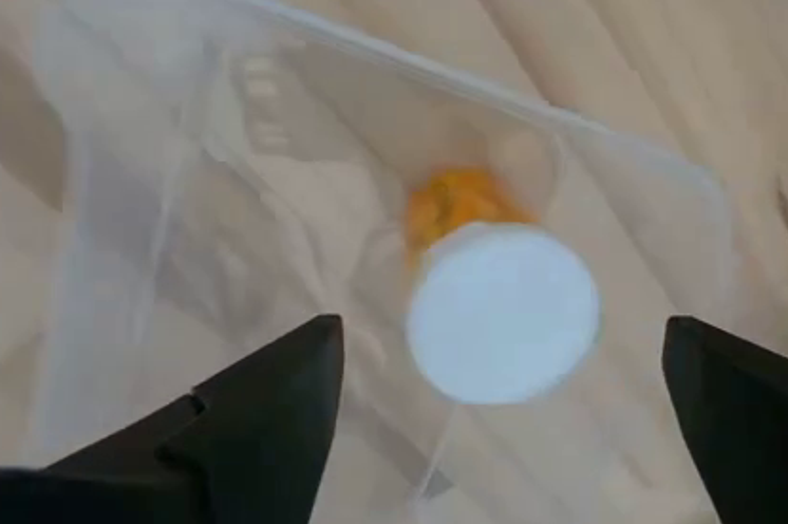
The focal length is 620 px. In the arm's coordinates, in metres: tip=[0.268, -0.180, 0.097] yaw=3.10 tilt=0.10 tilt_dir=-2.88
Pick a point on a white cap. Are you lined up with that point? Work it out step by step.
White cap: pixel (502, 310)
Spot straight below the gripper: (479, 254)
Gap right in the picture ~ 0.006 m
Gap up in the picture ~ -0.015 m
Picture right, in the arm's axes = (cos(yaw), sin(yaw)) = (cos(3.10), sin(3.10)) = (-0.999, 0.042)
Picture up, in the arm's axes = (-sin(yaw), cos(yaw)) = (-0.042, -0.999)
Move = gap right * picture right + gap up * picture up = 0.006 * (-0.999, 0.042) + (-0.015) * (-0.042, -0.999) = (-0.005, 0.015) m
Goal = tip + move = (0.268, -0.180) + (-0.005, 0.015) = (0.263, -0.165) m
Distance to move = sqrt((-0.005)**2 + 0.015**2) = 0.016 m
Lined up (within 0.02 m)? 0.016 < 0.02, so yes
